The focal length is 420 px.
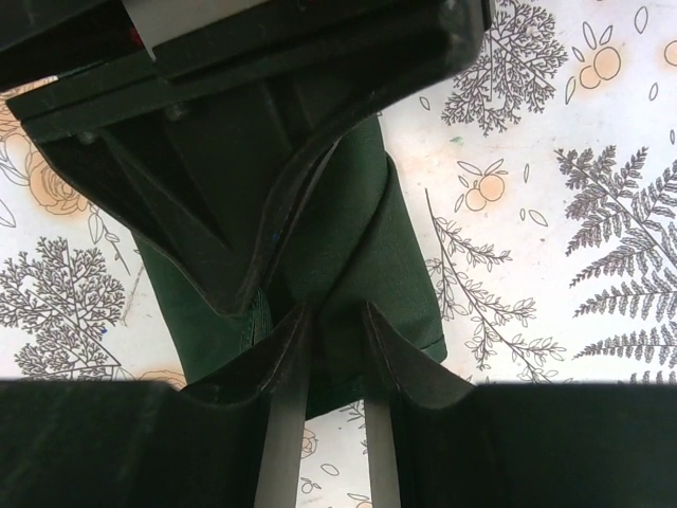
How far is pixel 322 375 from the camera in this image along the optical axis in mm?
164

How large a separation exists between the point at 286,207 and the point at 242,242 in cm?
2.3

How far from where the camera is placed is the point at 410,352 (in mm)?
96

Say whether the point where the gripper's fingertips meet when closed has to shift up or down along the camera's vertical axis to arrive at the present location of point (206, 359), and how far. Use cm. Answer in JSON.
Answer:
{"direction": "down", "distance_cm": 2.1}

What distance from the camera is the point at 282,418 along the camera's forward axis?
76mm

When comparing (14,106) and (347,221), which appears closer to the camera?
(14,106)

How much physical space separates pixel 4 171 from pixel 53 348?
76 millimetres

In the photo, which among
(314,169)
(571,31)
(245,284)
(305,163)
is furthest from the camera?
(571,31)

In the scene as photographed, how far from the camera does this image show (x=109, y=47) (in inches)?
3.62

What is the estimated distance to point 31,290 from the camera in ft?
0.569

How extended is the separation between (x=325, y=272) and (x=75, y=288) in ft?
0.350

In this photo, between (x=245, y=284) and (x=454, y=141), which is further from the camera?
(x=454, y=141)

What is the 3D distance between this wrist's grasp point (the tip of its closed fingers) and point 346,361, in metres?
0.025

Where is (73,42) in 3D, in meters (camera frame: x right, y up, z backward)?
(-0.057, 0.046, -0.088)

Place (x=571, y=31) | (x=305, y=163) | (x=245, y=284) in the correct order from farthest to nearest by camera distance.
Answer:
(x=571, y=31) > (x=245, y=284) > (x=305, y=163)

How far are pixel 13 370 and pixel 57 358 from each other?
0.022 m

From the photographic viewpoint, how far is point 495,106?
0.506 ft

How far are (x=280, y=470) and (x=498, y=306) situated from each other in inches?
4.71

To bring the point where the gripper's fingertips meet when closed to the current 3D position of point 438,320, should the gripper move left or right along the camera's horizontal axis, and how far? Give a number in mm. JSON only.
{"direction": "right", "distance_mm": 41}

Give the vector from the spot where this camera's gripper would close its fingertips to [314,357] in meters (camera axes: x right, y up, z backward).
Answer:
(-0.008, -0.019, -0.013)

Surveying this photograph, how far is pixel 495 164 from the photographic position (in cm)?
15.8

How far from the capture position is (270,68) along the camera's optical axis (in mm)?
66

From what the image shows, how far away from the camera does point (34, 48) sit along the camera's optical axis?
82mm

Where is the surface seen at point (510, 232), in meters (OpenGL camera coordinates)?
(0.067, 0.010, -0.162)

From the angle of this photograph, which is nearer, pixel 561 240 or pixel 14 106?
pixel 14 106

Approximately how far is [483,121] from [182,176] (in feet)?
0.365

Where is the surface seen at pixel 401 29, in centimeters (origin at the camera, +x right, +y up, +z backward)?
(0.9, 3.1, -5.6)
